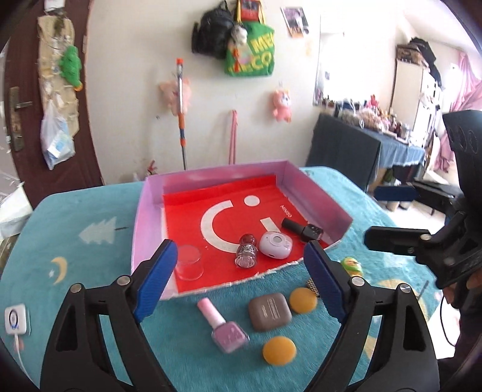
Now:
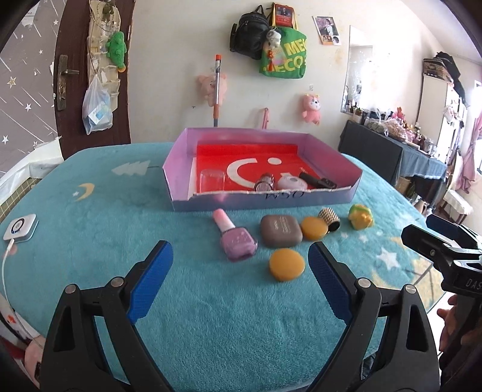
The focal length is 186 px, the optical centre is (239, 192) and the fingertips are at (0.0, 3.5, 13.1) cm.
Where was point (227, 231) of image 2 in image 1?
[217, 328]
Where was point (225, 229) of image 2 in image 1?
[215, 325]
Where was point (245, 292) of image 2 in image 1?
[245, 378]
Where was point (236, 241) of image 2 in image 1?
[228, 341]
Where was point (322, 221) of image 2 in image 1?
[310, 293]
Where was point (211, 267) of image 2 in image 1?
[210, 360]
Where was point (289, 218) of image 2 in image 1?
[277, 299]
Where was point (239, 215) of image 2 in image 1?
[224, 295]
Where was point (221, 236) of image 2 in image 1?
[213, 332]
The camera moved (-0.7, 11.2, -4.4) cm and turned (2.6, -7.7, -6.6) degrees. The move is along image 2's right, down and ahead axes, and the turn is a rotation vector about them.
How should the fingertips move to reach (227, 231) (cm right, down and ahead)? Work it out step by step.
In image 1: (217, 328)
Lens distortion: too large to triangulate
Estimated depth ~ 20.1 cm
Right of the camera = (x - centre x) * depth / focal length = (227 - 239) * 20.1 / 186 = -1.3 cm
Down from the camera = (y - centre y) * depth / focal length = (231 - 192) * 20.1 / 186 = 4.2 cm
Offset = (right, down, depth) - fingertips = (-1.3, 4.2, 20.1) - (0.0, 3.5, 13.1) = (-1.3, 0.7, 7.0) cm
Is that point where the fingertips would close? no
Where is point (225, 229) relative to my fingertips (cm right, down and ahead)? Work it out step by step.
In image 1: (215, 325)
Lens distortion: too large to triangulate
Estimated depth ~ 21.2 cm
Right of the camera = (x - centre x) * depth / focal length = (225 - 239) * 21.2 / 186 = -1.6 cm
Down from the camera = (y - centre y) * depth / focal length = (229 - 192) * 21.2 / 186 = 4.2 cm
Offset = (right, down, depth) - fingertips = (-1.6, 4.2, 21.2) - (0.0, 3.5, 13.1) = (-1.6, 0.7, 8.1) cm
Is that point where the fingertips would close? no
